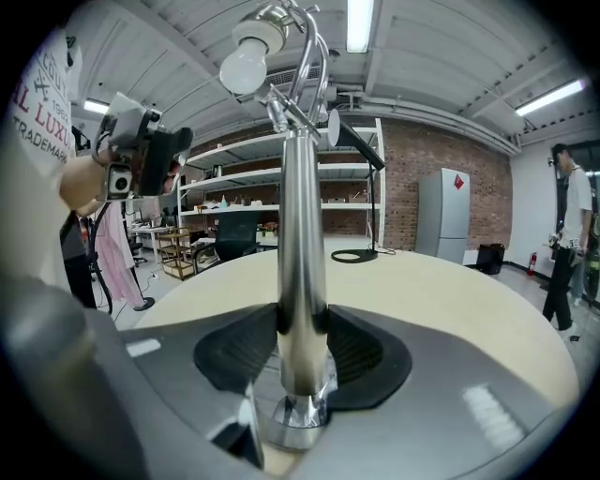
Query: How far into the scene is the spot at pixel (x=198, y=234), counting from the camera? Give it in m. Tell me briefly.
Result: Roughly 2.09 metres from the viewpoint.
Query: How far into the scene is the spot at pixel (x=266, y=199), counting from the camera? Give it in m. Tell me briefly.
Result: Roughly 2.13 metres from the viewpoint.
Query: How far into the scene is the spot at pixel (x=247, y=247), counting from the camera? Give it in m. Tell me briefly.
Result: Roughly 1.30 metres from the viewpoint.
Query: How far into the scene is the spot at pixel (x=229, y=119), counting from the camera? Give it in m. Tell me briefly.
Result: Roughly 1.98 metres from the viewpoint.
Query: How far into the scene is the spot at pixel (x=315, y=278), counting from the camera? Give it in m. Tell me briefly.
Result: Roughly 0.10 metres from the viewpoint.
